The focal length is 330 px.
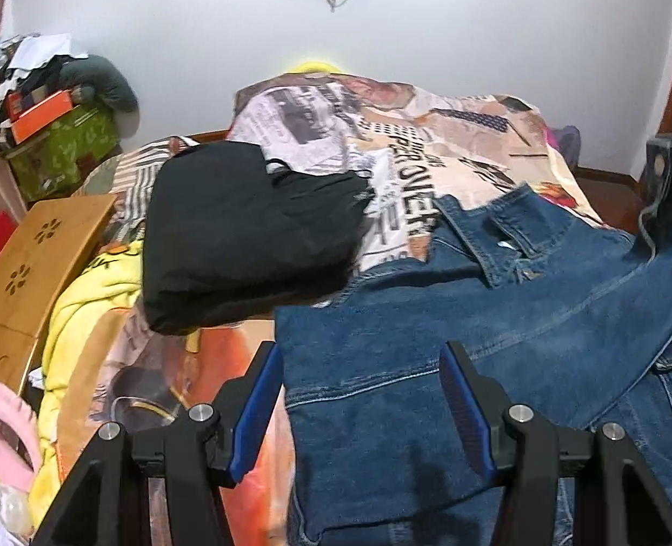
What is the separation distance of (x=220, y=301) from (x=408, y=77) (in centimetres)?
134.3

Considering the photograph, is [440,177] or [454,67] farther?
[454,67]

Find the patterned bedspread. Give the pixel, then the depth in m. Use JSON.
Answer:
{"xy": [470, 133], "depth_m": 0.615}

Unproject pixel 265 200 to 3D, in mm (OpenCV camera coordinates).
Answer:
(-84, -85, 384)

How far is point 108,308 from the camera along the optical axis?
315 millimetres

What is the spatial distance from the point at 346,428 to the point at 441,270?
16.4cm

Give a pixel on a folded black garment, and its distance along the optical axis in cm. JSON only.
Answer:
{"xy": [248, 241], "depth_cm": 32.4}

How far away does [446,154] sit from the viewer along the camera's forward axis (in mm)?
571

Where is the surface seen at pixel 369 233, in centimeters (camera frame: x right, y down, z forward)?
(4.0, -4.7, 39.3)

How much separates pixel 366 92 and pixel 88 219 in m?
0.647

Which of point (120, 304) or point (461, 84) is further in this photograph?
point (461, 84)

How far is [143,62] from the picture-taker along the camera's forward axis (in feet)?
3.550

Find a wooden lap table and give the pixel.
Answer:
(32, 273)

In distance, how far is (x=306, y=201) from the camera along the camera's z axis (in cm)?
40.3

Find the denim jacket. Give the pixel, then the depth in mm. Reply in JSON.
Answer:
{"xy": [497, 349], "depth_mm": 235}

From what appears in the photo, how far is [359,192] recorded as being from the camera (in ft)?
1.182

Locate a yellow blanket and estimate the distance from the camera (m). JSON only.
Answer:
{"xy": [86, 306], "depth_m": 0.303}

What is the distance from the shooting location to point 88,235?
501 millimetres

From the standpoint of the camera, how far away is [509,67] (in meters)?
1.172

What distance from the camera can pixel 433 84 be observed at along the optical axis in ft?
4.157

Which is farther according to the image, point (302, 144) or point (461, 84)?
point (461, 84)

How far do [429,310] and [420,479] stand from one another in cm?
14.8
